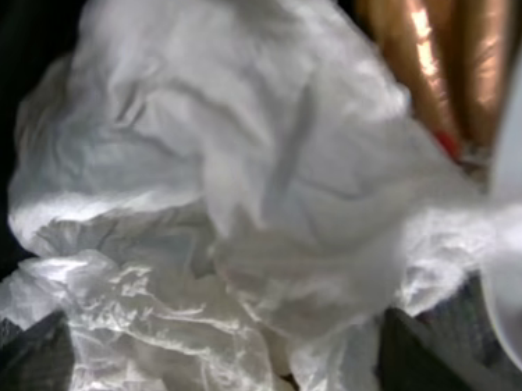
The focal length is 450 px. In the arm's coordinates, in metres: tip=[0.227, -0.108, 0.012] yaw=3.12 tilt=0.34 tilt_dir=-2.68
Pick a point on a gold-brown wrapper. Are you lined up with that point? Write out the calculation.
Gold-brown wrapper: at (430, 20)
Spot straight below the gripper: (222, 328)
Gap right in the picture ≈ 0.050 m
Gap up in the picture ≈ 0.064 m
Picture right, in the arm's axes = (cos(yaw), sin(yaw)) = (cos(3.12), sin(3.12)) = (-1.000, 0.022)
Picture up, in the arm's axes = (-sin(yaw), cos(yaw)) = (-0.022, -1.000)
Move = gap right * picture right + gap up * picture up = 0.050 * (-1.000, 0.022) + 0.064 * (-0.022, -1.000) = (-0.051, -0.063) m
Target = tip + move = (0.227, -0.108) + (-0.051, -0.063) = (0.176, -0.171) m
Distance to move = sqrt((-0.051)^2 + (-0.063)^2) = 0.081 m
Lined up (within 0.02 m)? 0.081 >= 0.02, so no
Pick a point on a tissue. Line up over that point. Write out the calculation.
Tissue: at (216, 188)
Spot straight below the gripper: (222, 328)
Gap right in the picture ≈ 0.001 m
Gap up in the picture ≈ 0.029 m
Picture right, in the arm's axes = (cos(yaw), sin(yaw)) = (cos(3.12), sin(3.12)) = (-1.000, 0.022)
Picture up, in the arm's axes = (-sin(yaw), cos(yaw)) = (-0.022, -1.000)
Move = gap right * picture right + gap up * picture up = 0.001 * (-1.000, 0.022) + 0.029 * (-0.022, -1.000) = (-0.002, -0.029) m
Target = tip + move = (0.227, -0.108) + (-0.002, -0.029) = (0.225, -0.137) m
Distance to move = sqrt((-0.002)^2 + (-0.029)^2) = 0.029 m
Already lined up (within 0.02 m)? 0.029 >= 0.02, so no
